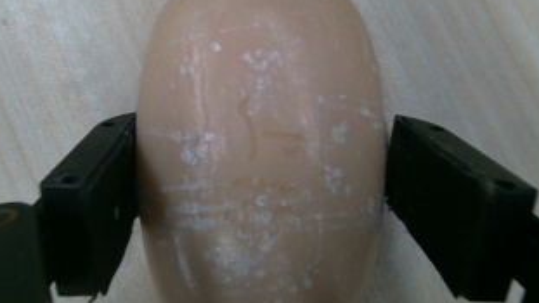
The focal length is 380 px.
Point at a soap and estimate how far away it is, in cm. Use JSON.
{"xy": [260, 122], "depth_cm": 6.7}
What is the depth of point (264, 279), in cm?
6.8
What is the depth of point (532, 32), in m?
0.106
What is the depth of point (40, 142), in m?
0.106
